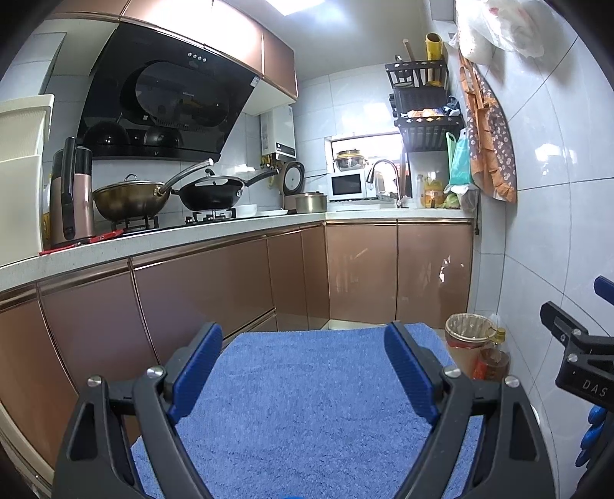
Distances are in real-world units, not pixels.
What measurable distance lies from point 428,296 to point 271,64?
1748 mm

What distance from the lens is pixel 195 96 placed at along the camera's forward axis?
2.808 ft

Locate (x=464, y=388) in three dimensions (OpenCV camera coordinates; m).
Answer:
(0.059, 0.047, 0.061)

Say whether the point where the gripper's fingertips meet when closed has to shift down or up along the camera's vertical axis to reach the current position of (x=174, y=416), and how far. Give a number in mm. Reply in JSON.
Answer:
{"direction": "down", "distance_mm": 20}

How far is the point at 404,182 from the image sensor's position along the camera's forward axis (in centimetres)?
167.8

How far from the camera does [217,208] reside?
1058 millimetres

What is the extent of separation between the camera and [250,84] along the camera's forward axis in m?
1.045

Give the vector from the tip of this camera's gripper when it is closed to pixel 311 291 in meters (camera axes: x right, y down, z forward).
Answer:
(0.046, 0.157, 1.204)

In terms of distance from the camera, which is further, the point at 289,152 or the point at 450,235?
the point at 289,152

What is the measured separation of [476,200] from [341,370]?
1005mm

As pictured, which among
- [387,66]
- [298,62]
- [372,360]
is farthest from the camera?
[298,62]

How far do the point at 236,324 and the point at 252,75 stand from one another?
1.269 metres

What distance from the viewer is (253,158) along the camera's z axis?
169.8 cm

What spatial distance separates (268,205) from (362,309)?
110.1 centimetres

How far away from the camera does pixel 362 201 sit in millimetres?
1854

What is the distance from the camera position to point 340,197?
76.37 inches

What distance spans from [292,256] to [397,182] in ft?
3.627

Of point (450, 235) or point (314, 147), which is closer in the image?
point (450, 235)

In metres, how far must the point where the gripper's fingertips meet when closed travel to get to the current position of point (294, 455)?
0.302

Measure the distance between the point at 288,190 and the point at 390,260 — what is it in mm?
1061

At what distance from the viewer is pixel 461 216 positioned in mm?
1061

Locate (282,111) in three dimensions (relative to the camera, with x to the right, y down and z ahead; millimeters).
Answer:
(-177, -1256, 1728)

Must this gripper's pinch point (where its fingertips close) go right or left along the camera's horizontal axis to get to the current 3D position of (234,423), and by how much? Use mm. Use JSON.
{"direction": "left", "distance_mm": 124}

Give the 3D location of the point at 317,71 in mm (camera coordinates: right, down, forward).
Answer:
(138, -1757, 1704)

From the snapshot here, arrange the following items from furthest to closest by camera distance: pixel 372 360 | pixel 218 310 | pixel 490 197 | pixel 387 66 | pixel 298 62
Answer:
pixel 298 62
pixel 387 66
pixel 490 197
pixel 218 310
pixel 372 360

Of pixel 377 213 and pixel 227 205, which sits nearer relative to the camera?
pixel 227 205

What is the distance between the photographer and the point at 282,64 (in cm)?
122.2
